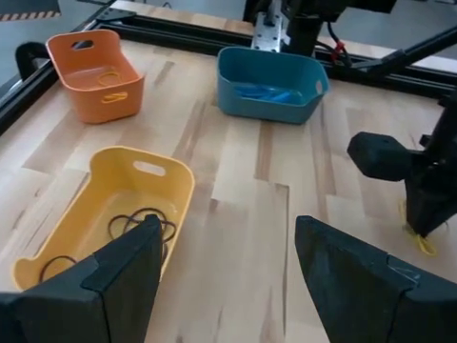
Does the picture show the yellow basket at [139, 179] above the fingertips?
yes

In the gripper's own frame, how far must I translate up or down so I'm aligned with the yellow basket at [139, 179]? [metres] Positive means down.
0.059

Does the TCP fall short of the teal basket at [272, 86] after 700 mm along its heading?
no

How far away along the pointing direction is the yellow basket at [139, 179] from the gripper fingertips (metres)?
0.203

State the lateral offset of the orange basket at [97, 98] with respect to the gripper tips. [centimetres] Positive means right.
-13.8

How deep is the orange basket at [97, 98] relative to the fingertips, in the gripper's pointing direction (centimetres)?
28.3

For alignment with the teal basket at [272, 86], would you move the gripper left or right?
right

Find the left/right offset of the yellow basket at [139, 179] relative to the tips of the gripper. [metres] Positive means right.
-0.076

